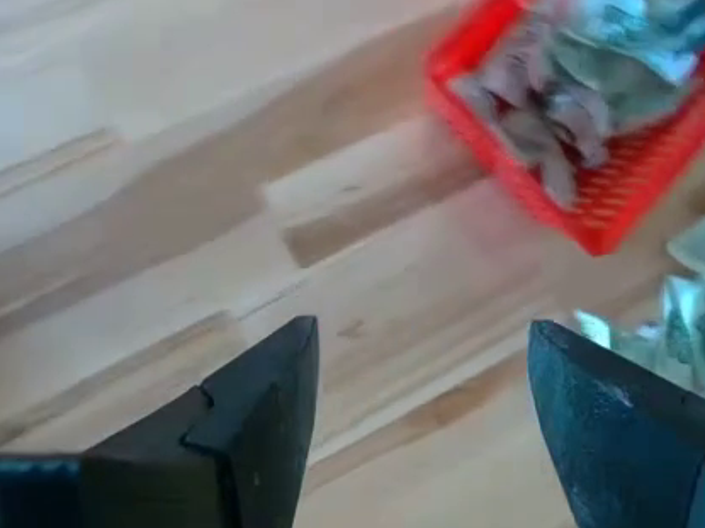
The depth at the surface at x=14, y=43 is 25 cm.
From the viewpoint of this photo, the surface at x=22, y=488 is 4 cm away.
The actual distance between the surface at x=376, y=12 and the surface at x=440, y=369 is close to 18 cm.
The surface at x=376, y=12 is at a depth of 27 cm.
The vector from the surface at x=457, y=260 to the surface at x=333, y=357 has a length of 8 cm.
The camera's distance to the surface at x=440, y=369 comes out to 28 cm.
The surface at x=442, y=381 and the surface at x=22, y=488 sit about 25 cm from each other.
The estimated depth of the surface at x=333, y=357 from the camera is 27 cm.
